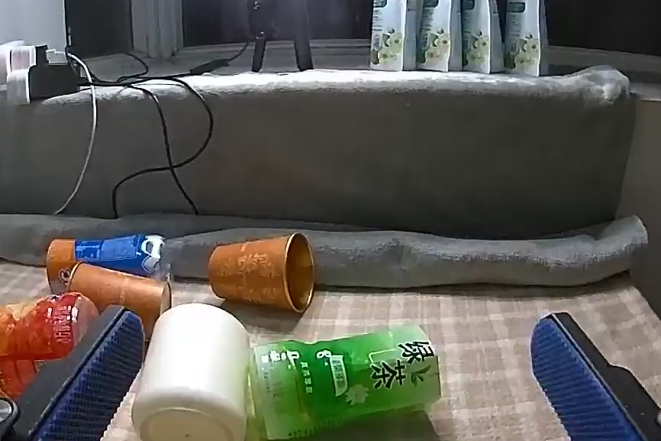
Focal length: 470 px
> Width of the plain orange cup located at (269, 270) please.
Options: 3.8 inches | 2.3 inches
2.3 inches
> Report the depth value at the grey blanket located at (388, 261).
Options: 17.9 inches | 52.7 inches | 36.8 inches | 25.6 inches
17.9 inches
